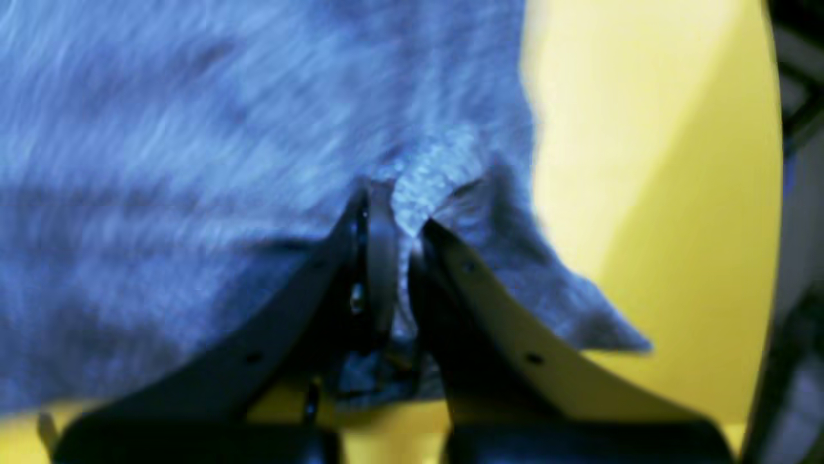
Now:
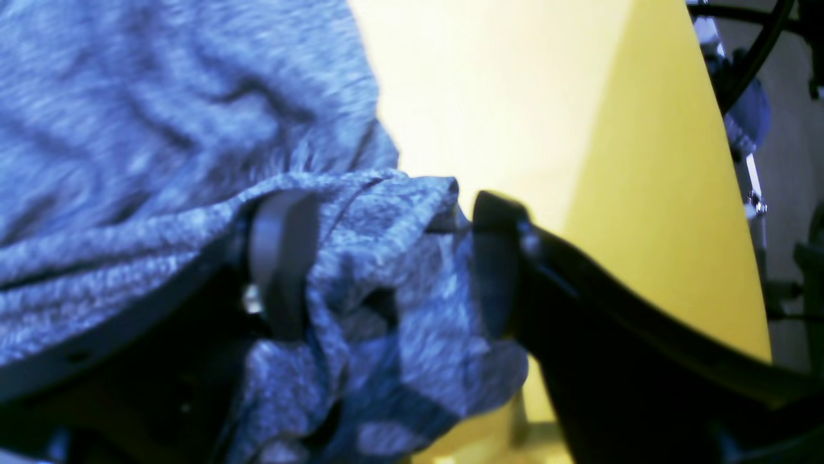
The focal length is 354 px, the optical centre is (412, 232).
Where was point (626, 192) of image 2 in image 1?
[743, 188]
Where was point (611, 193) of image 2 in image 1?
[729, 184]
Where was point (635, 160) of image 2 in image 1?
[764, 157]
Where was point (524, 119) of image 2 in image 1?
[680, 67]
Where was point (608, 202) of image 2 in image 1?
[723, 193]
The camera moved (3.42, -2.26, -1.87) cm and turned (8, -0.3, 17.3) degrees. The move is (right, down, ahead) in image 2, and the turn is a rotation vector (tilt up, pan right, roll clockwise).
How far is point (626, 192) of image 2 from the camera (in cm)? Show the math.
Match in image 1: (743, 188)
Lens distortion: small
Without the rotation = (743, 188) rotated by (-8, 0.3, -17.3) degrees = (717, 142)
Shift in x = 717 - 626 = 91 px
Pixels from centre = 717 - 412 = 305 px
Depth = (focal length * move right - pixels from centre * move ahead) / shift = (354 * 3.42 - 305 * (-1.87)) / 91 = (1210.68 - (-570.35)) / 91 = 1781.03 / 91 = 19.6 cm
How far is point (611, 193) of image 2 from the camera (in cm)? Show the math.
Match in image 1: (729, 184)
Lens distortion: small
Without the rotation = (729, 184) rotated by (-8, 0.3, -17.3) degrees = (703, 143)
Shift in x = 703 - 611 = 92 px
Pixels from centre = 703 - 412 = 291 px
Depth = (focal length * move right - pixels from centre * move ahead) / shift = (354 * 3.42 - 291 * (-1.87)) / 92 = (1210.68 - (-544.17)) / 92 = 1754.85 / 92 = 19.1 cm
